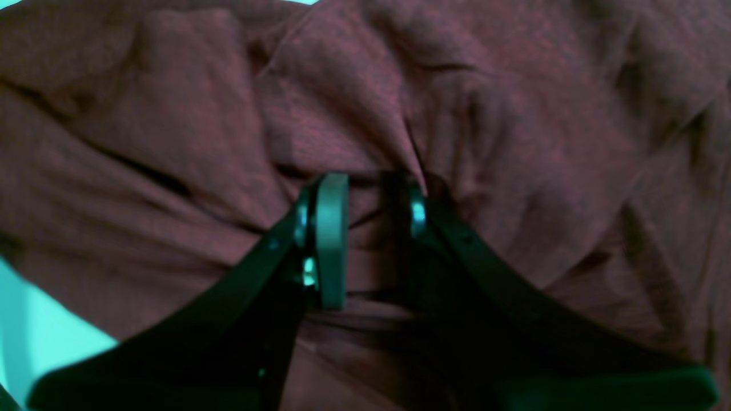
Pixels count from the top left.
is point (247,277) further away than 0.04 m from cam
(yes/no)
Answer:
Yes
